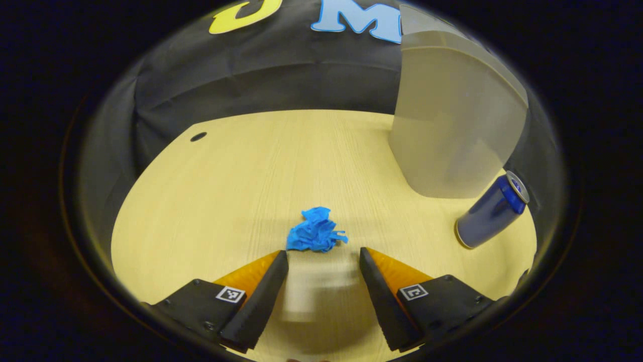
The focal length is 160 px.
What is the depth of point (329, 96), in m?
0.505
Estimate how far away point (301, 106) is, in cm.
53.2
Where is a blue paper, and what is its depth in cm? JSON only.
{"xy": [311, 235], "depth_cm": 15.5}
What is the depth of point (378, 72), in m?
0.425
